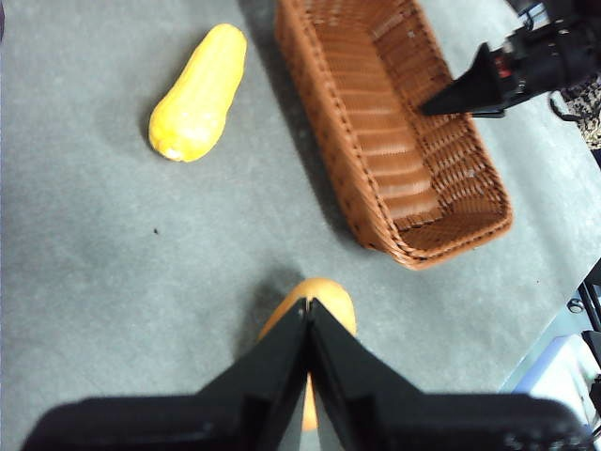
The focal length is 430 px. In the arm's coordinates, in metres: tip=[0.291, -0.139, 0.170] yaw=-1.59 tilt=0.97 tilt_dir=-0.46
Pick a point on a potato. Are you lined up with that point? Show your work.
Potato: at (327, 293)
Going straight down, the gripper lands at: (165, 379)
Gap right in the picture ≈ 0.082 m
Gap up in the picture ≈ 0.052 m
Picture right, in the arm's axes = (cos(yaw), sin(yaw)) = (cos(-1.59), sin(-1.59)) = (-0.019, -1.000)
Picture up, in the arm's axes = (-sin(yaw), cos(yaw)) = (1.000, -0.019)
Move = gap right × picture right + gap up × picture up = 0.082 × (-0.019, -1.000) + 0.052 × (1.000, -0.019) = (0.050, -0.083) m
Goal = tip + move = (0.291, -0.139) + (0.050, -0.083) = (0.341, -0.222) m
Length of the move = √(0.050² + (-0.083)²) = 0.097 m
Lined up (within 0.02 m)? 0.097 ≥ 0.02, so no
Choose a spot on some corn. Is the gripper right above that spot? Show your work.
Corn: at (199, 92)
Going straight down, the gripper lands at: (165, 379)
Gap right in the picture ≈ -0.016 m, ignoring height (the point only appears right of the landing spot because of the viewpoint)
Gap up in the picture ≈ 0.179 m
Picture right, in the arm's axes = (cos(yaw), sin(yaw)) = (cos(-1.59), sin(-1.59)) = (-0.019, -1.000)
Picture up, in the arm's axes = (-sin(yaw), cos(yaw)) = (1.000, -0.019)
Move = gap right × picture right + gap up × picture up = -0.016 × (-0.019, -1.000) + 0.179 × (1.000, -0.019) = (0.179, 0.013) m
Goal = tip + move = (0.291, -0.139) + (0.179, 0.013) = (0.470, -0.126) m
Length of the move = √(0.179² + 0.013²) = 0.179 m
Lined up (within 0.02 m)? 0.179 ≥ 0.02, so no
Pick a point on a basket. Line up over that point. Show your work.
Basket: at (394, 122)
Going straight down, the gripper lands at: (165, 379)
Gap right in the picture ≈ 0.197 m
Gap up in the picture ≈ 0.271 m
Picture right, in the arm's axes = (cos(yaw), sin(yaw)) = (cos(-1.59), sin(-1.59)) = (-0.019, -1.000)
Picture up, in the arm's axes = (-sin(yaw), cos(yaw)) = (1.000, -0.019)
Move = gap right × picture right + gap up × picture up = 0.197 × (-0.019, -1.000) + 0.271 × (1.000, -0.019) = (0.267, -0.202) m
Goal = tip + move = (0.291, -0.139) + (0.267, -0.202) = (0.558, -0.341) m
Length of the move = √(0.267² + (-0.202)²) = 0.335 m
Lined up before moving (within 0.02 m)? 0.335 ≥ 0.02, so no
